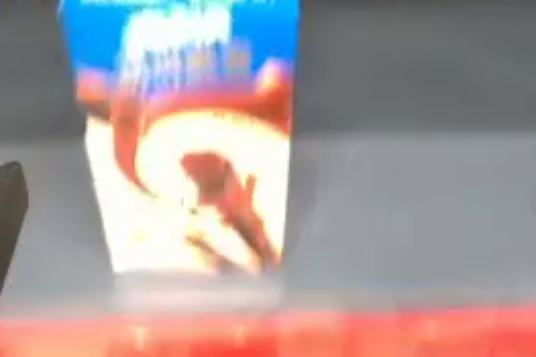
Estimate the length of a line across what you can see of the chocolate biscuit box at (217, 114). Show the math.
Physical size ≈ 8.2 cm
Opposite edges: (86, 112), (289, 116)
Size in pixels = √((289 − 86)² + (116 − 112)²) = 203 px
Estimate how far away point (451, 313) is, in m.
0.318
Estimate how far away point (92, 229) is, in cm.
35.5
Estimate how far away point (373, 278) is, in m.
0.332
